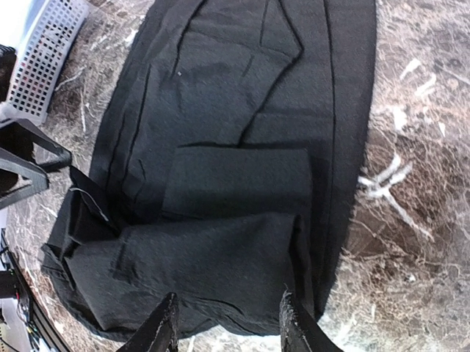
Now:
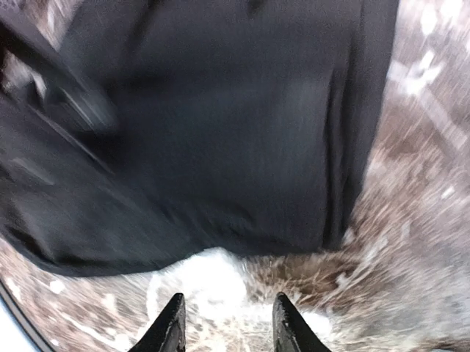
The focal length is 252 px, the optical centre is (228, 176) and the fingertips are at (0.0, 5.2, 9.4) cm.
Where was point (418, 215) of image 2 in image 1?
[382, 300]
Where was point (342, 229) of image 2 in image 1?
[318, 314]
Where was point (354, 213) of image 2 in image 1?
[328, 302]
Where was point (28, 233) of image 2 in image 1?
[87, 307]
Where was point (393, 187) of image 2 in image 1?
[359, 282]
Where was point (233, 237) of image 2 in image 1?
[230, 322]
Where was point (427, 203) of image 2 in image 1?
[390, 291]
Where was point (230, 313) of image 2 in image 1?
out of view
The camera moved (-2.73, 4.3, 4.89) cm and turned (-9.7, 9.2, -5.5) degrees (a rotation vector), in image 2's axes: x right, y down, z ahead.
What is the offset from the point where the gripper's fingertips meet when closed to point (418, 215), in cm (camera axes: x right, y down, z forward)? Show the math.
Same point in image 1: (382, 300)
Lens distortion: too large to triangulate
Depth by eye ≈ 10.0 cm
Right of the camera ≈ 9.5 cm
Down from the camera ≈ 1.9 cm
Offset = (right, down, depth) - fingertips = (9.5, 1.9, 10.0) - (0.0, 5.2, 9.4) = (9.5, -3.3, 0.6) cm
If I closed now, would that point be between the fingertips? no
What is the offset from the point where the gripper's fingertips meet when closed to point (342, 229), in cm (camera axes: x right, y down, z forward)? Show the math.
Same point in image 1: (318, 314)
Lens distortion: noticeable, but triangulation still works here
Without the rotation = (318, 314) rotated by (9.7, -9.2, 5.5) degrees = (260, 264)
Shift in x = 260 - 342 = -82 px
Pixels from centre = 260 - 228 = 32 px
Depth = (focal length × move right - pixels from centre × move ahead) / shift = (252 × (-2.73) - 32 × 4.89) / (-82) = (-687.96 - 156.48) / (-82) = -844.44 / (-82) = 10.3 cm
Right of the camera ≈ 5.1 cm
Down from the camera ≈ 2.4 cm
Offset = (right, down, depth) - fingertips = (5.1, 2.4, 10.3) - (0.0, 5.2, 9.4) = (5.1, -2.8, 0.9) cm
If I closed now, would that point be between the fingertips? no
